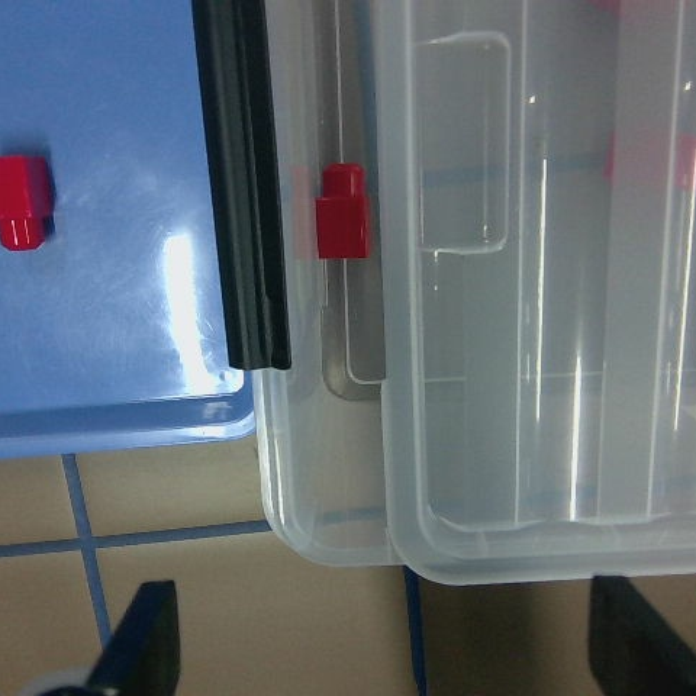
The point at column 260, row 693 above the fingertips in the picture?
No.

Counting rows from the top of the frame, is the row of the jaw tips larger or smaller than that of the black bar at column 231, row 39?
The row number is larger for the jaw tips.

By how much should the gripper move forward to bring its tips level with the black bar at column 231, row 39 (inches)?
4.2 inches forward.

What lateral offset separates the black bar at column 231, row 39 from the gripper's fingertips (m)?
That's 0.049 meters left.

